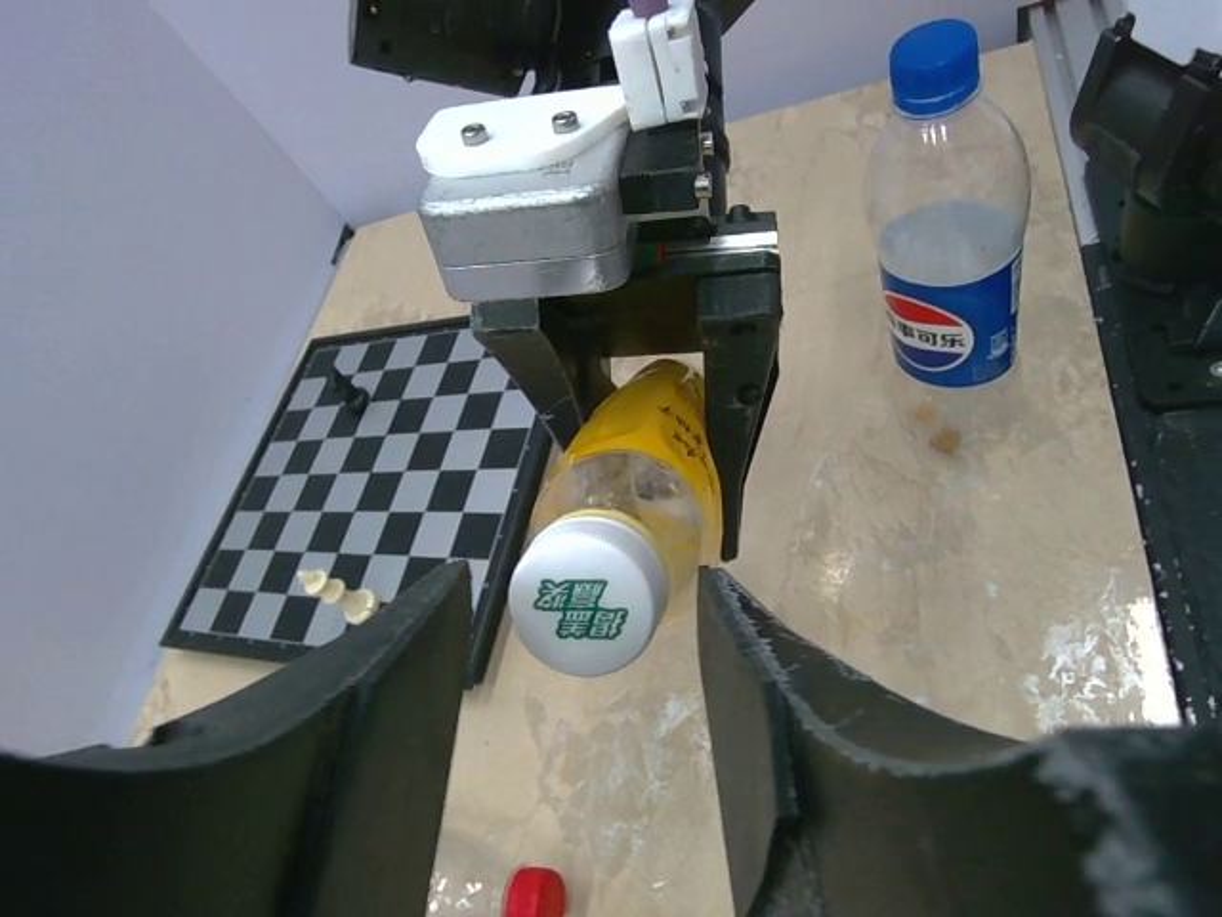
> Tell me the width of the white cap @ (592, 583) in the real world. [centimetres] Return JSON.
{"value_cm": 3.0}
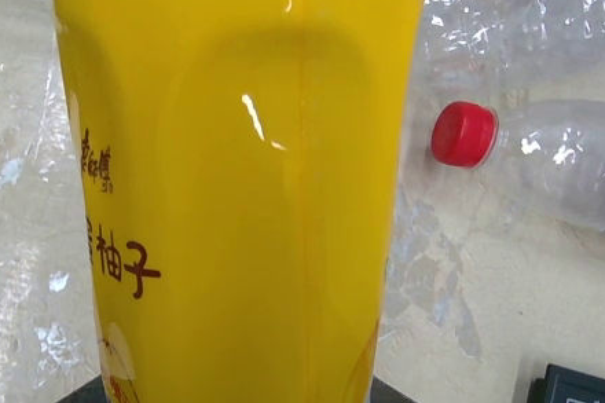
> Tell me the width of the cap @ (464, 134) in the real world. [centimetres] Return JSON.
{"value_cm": 2.9}
